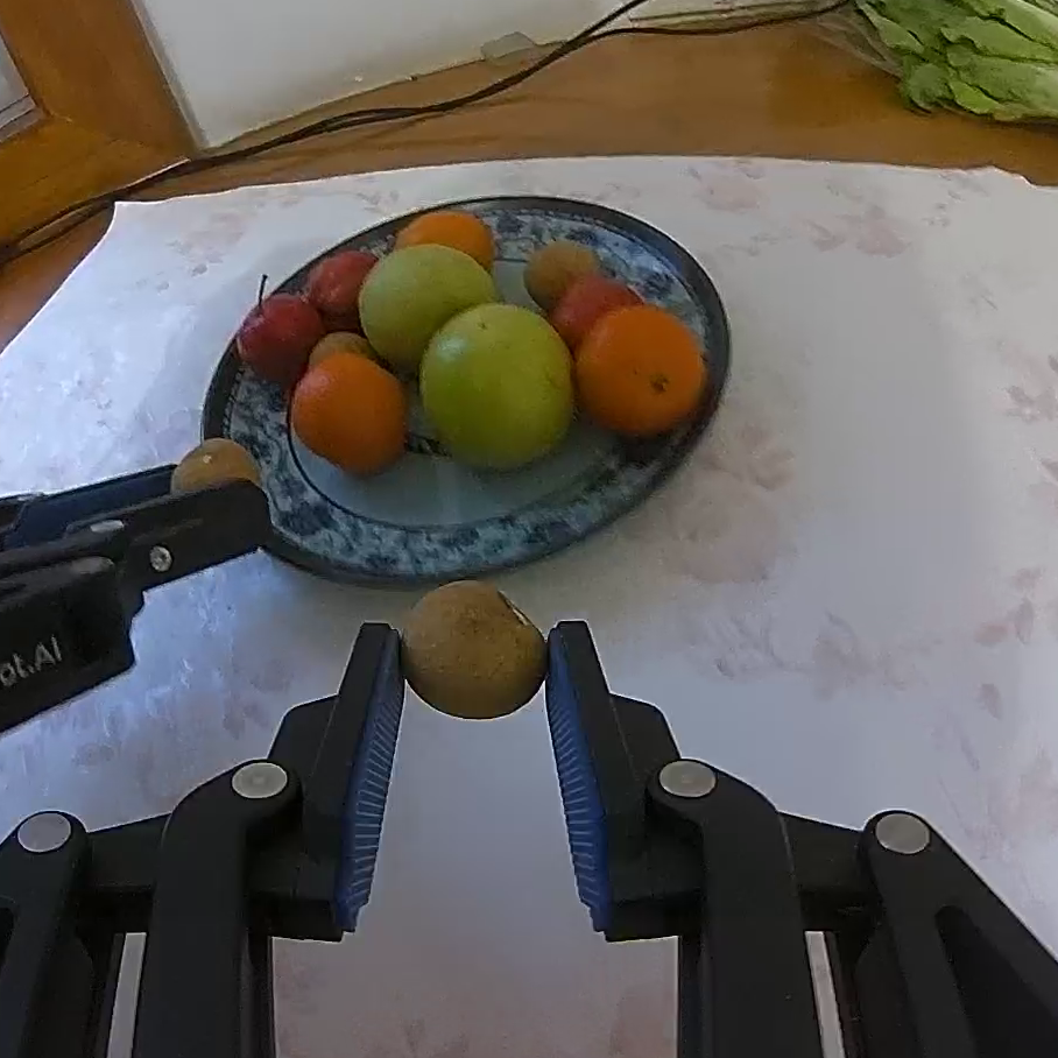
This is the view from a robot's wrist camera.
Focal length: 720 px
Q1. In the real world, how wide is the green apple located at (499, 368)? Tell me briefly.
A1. 41 millimeters or so.

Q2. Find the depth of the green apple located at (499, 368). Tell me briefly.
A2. It's roughly 187 millimeters from the lens.

